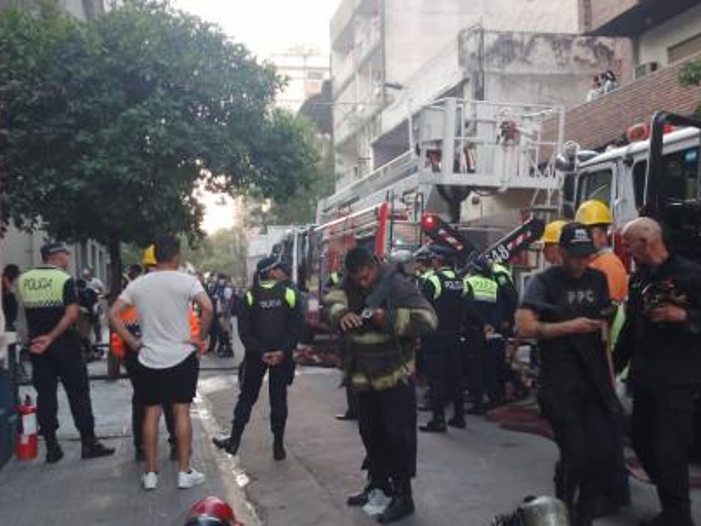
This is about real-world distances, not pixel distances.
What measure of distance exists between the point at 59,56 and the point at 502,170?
6.89 meters

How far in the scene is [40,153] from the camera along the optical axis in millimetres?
13822

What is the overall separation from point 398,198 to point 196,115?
12.2 feet

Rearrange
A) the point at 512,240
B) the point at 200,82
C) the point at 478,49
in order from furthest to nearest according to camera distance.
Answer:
the point at 478,49 > the point at 200,82 > the point at 512,240

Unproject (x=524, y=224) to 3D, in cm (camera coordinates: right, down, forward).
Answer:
(201, -44, 1040)

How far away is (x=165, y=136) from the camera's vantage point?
13.8 metres

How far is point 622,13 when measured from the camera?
18882 millimetres

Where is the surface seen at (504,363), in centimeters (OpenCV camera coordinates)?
(173, 113, 1016)

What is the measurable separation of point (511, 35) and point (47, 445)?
2012 cm

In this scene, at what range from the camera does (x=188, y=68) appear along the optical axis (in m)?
14.4

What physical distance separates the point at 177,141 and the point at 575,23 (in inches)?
937

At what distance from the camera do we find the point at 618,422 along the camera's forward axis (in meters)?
4.90

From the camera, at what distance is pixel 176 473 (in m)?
6.92

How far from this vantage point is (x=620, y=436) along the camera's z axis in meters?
5.05

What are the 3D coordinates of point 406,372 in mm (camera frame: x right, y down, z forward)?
(351, 678, 5645)

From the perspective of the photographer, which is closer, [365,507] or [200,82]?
[365,507]

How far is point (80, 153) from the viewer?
1385 centimetres

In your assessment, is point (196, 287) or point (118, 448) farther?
point (118, 448)

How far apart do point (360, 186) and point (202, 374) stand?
5.43 metres

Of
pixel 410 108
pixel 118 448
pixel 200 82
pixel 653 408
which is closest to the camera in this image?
pixel 653 408

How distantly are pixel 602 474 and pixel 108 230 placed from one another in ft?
36.6

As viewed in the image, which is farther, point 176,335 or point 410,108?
point 410,108

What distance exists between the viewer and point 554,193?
1330 cm
